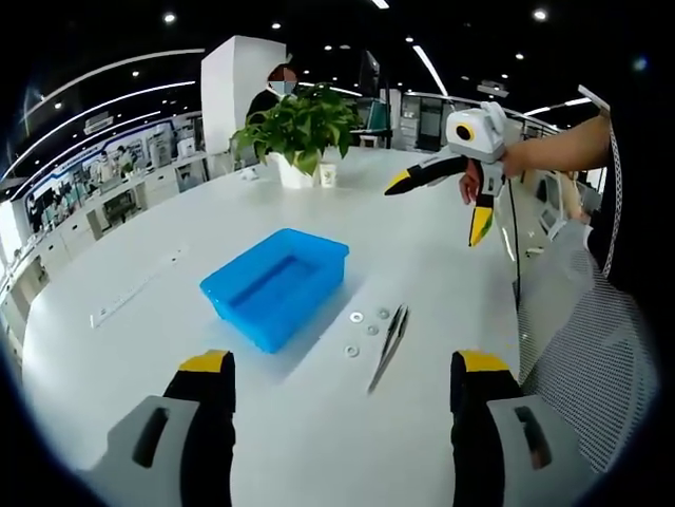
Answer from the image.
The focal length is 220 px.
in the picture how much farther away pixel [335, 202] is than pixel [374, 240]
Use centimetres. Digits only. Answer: 16.5
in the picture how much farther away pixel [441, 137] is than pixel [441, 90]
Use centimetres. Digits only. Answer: 86.7
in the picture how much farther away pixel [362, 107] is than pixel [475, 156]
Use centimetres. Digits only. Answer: 461.3
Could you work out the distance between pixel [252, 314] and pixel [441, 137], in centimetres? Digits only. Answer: 618.1
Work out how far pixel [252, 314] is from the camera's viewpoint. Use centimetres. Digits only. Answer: 26.0
